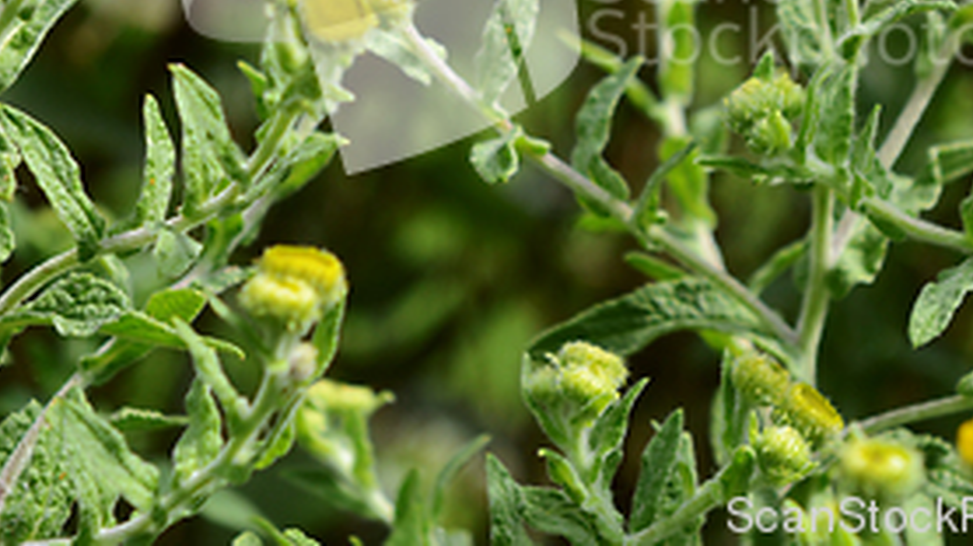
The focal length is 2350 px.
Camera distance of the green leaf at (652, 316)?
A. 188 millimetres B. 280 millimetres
B. 280 millimetres
